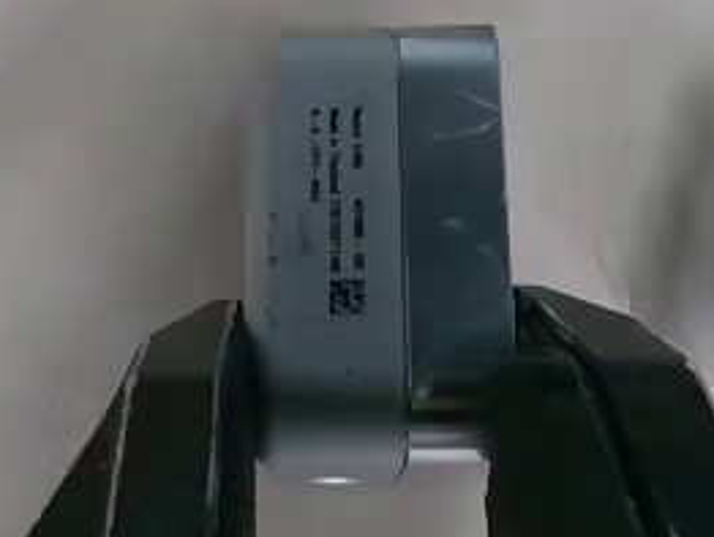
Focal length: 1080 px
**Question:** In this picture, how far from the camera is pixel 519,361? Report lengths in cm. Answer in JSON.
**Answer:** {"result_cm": 8.3}

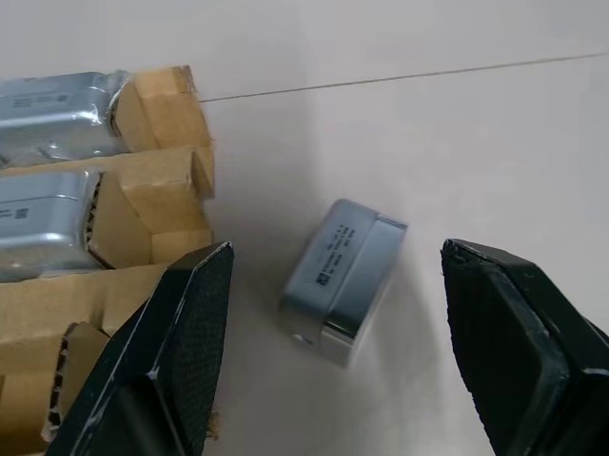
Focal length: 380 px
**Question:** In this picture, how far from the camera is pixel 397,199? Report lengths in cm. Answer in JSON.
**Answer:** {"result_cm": 15.5}

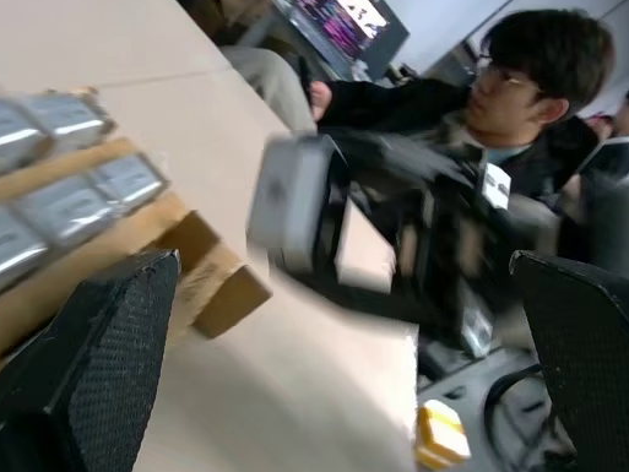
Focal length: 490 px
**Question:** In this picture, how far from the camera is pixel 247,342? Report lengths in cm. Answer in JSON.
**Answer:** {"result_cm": 32.2}

